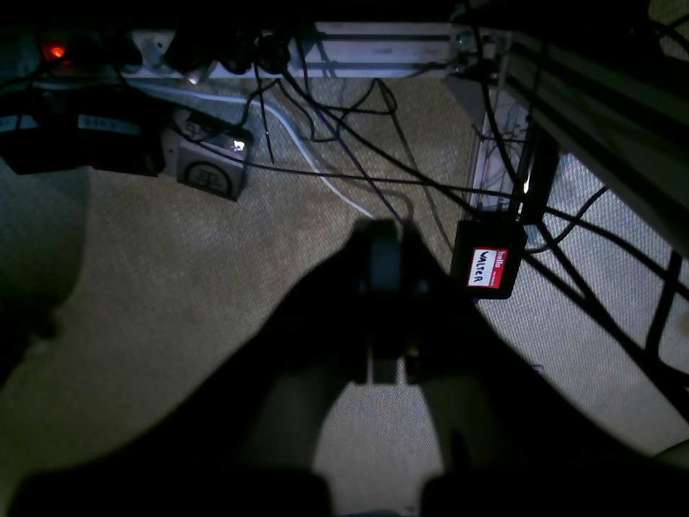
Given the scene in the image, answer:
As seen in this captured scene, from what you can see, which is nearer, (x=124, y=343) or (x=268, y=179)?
(x=268, y=179)

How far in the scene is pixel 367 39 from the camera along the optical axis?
1.520ft

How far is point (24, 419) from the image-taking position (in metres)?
1.115

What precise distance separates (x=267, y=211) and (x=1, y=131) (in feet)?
1.286

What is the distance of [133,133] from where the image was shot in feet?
1.941

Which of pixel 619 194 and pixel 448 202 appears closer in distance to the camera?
pixel 619 194

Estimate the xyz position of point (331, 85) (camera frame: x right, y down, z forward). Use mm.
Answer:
(-16, -245, 557)

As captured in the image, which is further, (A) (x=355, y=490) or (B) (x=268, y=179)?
(A) (x=355, y=490)

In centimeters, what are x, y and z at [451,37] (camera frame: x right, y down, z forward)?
(12.6, -25.9, 44.8)

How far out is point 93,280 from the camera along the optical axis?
0.811 m

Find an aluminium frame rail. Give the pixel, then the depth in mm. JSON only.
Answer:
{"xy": [382, 49], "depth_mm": 467}

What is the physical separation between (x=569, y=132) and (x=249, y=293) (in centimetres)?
64.1

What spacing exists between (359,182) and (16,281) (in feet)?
2.373

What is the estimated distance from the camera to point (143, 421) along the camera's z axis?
1.063 meters

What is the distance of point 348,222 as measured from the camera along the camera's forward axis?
0.676 meters

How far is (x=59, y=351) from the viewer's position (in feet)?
3.083

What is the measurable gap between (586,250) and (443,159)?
1.150ft

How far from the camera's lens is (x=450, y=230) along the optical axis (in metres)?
0.671
